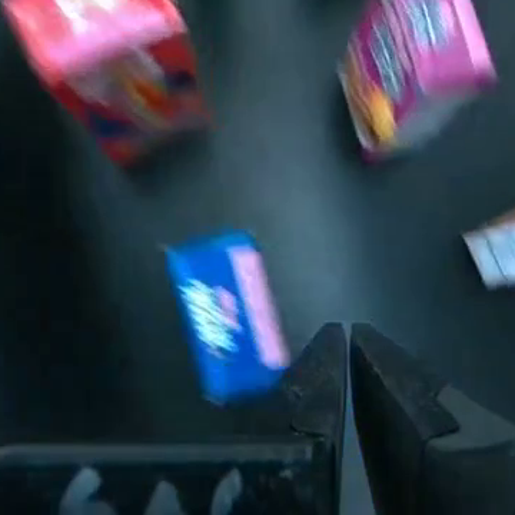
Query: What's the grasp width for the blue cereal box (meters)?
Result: I'd estimate 0.038 metres.
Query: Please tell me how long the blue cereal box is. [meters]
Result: 0.072 metres.
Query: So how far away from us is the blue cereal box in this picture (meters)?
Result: Estimated at 0.207 metres.
